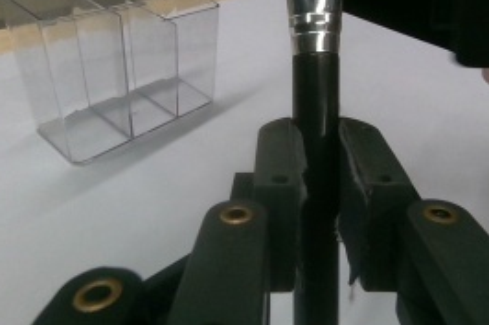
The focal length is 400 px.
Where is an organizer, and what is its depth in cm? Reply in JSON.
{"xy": [113, 32], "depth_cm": 23.5}
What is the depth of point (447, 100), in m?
0.401
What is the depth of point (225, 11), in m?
0.508
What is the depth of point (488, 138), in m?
0.353
